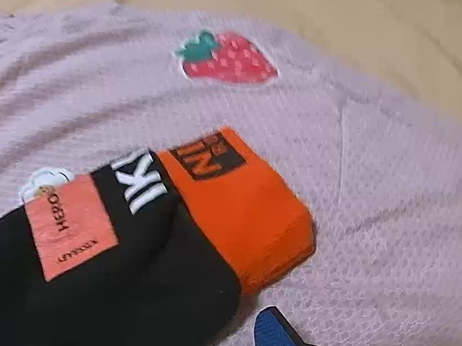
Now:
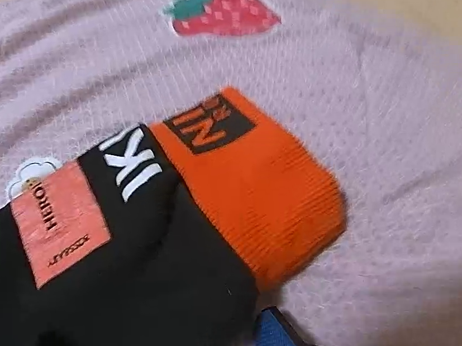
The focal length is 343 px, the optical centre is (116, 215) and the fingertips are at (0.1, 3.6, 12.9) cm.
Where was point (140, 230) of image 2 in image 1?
[145, 238]
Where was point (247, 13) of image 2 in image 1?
[249, 64]
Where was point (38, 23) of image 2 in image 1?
[59, 45]
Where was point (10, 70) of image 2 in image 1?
[30, 84]
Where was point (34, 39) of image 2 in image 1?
[54, 59]
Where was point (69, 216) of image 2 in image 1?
[80, 222]
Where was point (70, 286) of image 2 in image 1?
[78, 283]
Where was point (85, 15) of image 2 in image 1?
[103, 44]
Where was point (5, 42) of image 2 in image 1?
[27, 58]
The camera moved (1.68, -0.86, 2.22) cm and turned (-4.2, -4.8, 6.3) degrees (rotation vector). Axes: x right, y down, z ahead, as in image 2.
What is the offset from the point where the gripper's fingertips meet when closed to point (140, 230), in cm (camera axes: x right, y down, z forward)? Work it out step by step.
In image 1: (145, 238)
Lens distortion: small
With the camera's turn undone = (145, 238) rotated by (4.2, 4.8, -6.3) degrees = (175, 208)
Shift in x = 175 - 140 = 35 px
Pixels from centre = 175 - 116 = 59 px
Depth = (focal length · move right - pixels from centre · move ahead) / shift = (343 · 1.68 - 59 · 2.22) / 35 = (576.24 - 130.98) / 35 = 445.26 / 35 = 12.7 cm
Right of the camera = (x - centre x) · depth / focal length = (140 - 116) · 12.7 / 343 = 0.9 cm
Down from the camera = (y - centre y) · depth / focal length = (230 - 215) · 12.7 / 343 = 0.6 cm
Offset = (right, down, depth) - fingertips = (0.9, 0.6, 12.7) - (0.1, 3.6, 12.9) = (0.8, -3.0, -0.2) cm
Between the fingers? no
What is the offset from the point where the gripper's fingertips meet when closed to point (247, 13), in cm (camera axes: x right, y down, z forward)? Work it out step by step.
In image 1: (249, 64)
Lens distortion: too large to triangulate
Depth by eye ≈ 16.3 cm
Right of the camera ≈ 7.6 cm
Down from the camera ≈ -11.7 cm
Offset = (right, down, depth) - fingertips = (7.6, -11.7, 16.3) - (0.1, 3.6, 12.9) = (7.5, -15.3, 3.4) cm
Between the fingers? no
